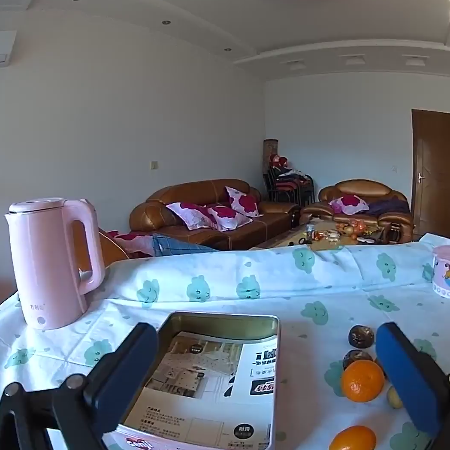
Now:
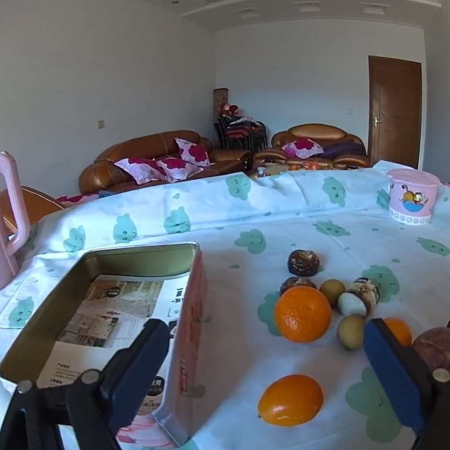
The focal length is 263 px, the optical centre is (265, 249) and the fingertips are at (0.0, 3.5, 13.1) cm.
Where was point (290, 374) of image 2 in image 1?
[353, 425]
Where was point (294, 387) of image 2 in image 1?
[356, 434]
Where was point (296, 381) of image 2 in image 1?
[358, 430]
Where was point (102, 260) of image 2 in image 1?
[185, 319]
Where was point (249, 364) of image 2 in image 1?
[319, 417]
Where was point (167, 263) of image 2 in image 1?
[246, 329]
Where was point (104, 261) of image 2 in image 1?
[187, 321]
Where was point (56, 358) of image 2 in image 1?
[145, 402]
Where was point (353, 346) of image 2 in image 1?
[397, 406]
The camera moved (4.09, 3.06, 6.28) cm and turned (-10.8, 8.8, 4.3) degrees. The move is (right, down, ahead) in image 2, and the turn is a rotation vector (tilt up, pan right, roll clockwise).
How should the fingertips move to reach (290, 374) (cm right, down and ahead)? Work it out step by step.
In image 1: (353, 425)
Lens distortion: too large to triangulate
Estimated depth ≈ 17.9 cm
Right of the camera ≈ 1.8 cm
Down from the camera ≈ 9.3 cm
Offset = (right, down, depth) - fingertips = (1.8, 9.3, 17.9) - (0.0, 3.5, 13.1) = (1.8, 5.8, 4.8) cm
If I closed now, would that point be between the fingertips? no
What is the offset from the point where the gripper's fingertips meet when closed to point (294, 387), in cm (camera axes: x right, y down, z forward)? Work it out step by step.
In image 1: (356, 434)
Lens distortion: too large to triangulate
Estimated depth ≈ 14.0 cm
Right of the camera ≈ 1.7 cm
Down from the camera ≈ 8.2 cm
Offset = (right, down, depth) - fingertips = (1.7, 8.2, 14.0) - (0.0, 3.5, 13.1) = (1.7, 4.7, 0.9) cm
If I closed now, would that point be between the fingertips? no
